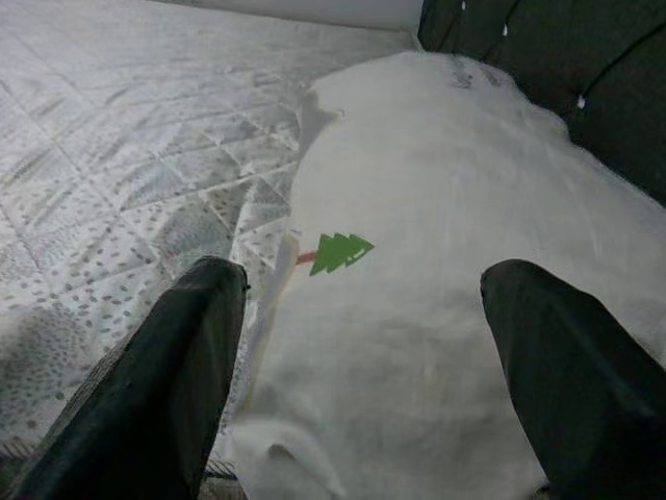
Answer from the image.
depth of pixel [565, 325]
I'd estimate 2.8 inches.

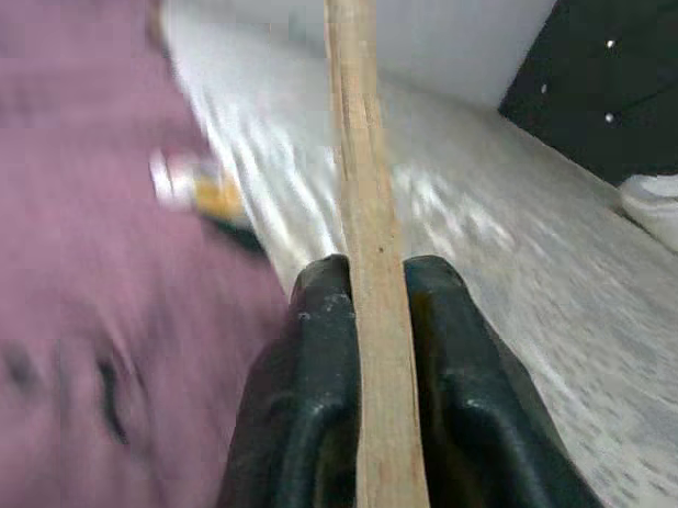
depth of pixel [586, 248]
I'd estimate 25.2 inches.

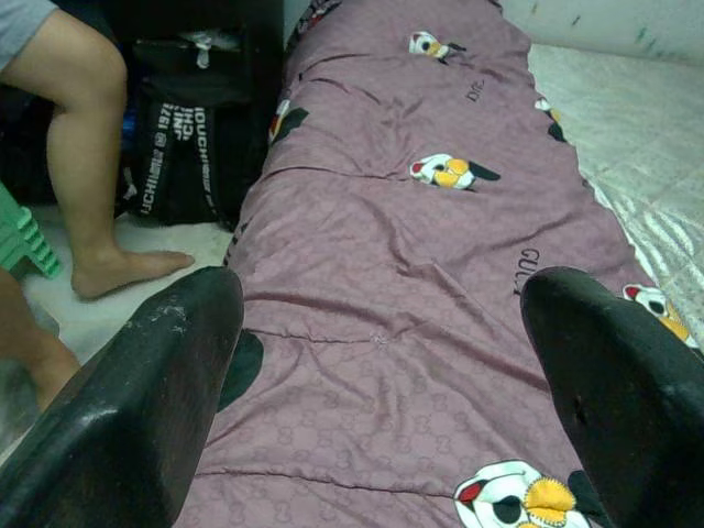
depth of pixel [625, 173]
I'd estimate 30.8 inches.

